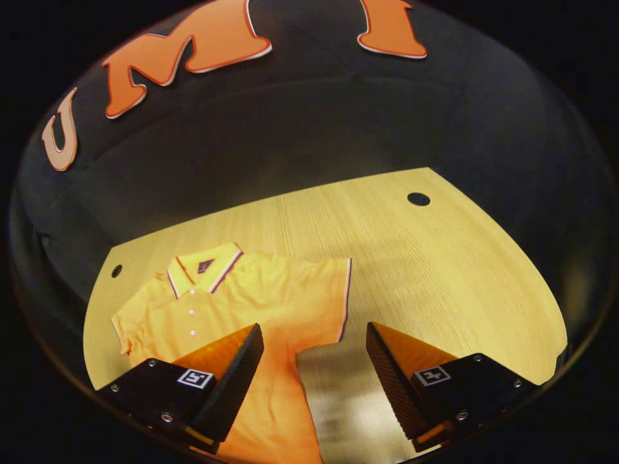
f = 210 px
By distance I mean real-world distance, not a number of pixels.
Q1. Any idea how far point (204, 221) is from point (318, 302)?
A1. Around 14.9 inches, point to point.

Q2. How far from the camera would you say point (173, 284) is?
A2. I'd say 12.9 inches.

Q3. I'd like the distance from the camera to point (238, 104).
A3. The depth is 11.2 inches.

